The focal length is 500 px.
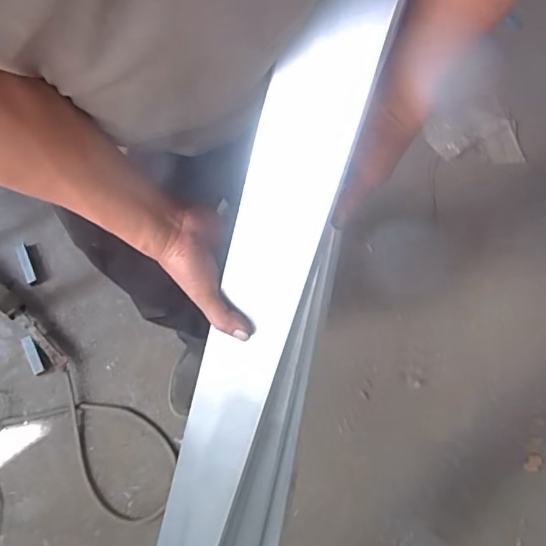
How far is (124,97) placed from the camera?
13.93 inches

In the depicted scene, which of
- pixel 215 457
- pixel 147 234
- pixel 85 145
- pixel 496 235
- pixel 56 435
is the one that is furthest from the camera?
pixel 496 235

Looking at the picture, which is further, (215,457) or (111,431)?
(111,431)

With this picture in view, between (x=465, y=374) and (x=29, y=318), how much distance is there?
116.8 cm

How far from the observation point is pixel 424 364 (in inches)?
53.55

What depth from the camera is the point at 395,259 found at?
1469 millimetres

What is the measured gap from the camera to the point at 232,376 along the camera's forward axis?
0.528 meters

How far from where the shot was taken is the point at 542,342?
1.472 metres

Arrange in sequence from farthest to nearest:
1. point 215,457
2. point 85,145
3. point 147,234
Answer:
point 215,457, point 147,234, point 85,145

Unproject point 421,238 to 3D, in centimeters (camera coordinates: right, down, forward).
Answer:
(44.6, -11.2, 151.2)

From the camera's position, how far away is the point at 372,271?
143.9 centimetres

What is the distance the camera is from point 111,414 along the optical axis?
4.087ft

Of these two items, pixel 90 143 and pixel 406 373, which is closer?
pixel 90 143

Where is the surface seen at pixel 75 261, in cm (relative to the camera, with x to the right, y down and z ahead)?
(-56.4, -3.9, 139.2)

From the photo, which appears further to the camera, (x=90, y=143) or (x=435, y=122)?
(x=435, y=122)

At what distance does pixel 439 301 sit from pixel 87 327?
0.978 m

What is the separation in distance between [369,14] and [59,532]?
1251 mm

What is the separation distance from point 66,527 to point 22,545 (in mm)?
97

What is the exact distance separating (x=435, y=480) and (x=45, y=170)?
3.931ft

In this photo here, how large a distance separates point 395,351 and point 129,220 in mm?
1048

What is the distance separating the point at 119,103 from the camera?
362mm

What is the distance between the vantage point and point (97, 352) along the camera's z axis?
128.8 cm

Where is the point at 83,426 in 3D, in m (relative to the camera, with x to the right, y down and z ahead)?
(-0.464, 0.368, 1.238)
